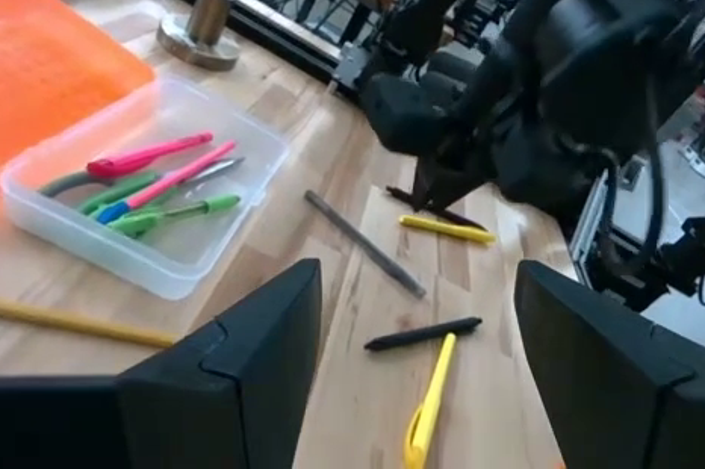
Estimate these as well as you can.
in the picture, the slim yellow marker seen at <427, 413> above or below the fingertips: below
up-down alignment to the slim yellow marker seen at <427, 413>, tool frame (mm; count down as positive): +202
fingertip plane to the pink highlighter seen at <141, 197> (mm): 222
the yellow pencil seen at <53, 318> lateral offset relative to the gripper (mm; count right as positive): -189
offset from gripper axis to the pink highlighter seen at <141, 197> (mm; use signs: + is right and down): -178, +58
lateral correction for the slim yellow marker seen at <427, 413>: right
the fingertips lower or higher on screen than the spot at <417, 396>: higher
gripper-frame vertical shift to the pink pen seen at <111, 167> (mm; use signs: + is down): +41
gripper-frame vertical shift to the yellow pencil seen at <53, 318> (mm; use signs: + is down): +95
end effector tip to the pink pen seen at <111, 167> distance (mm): 317
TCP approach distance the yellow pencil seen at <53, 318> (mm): 129
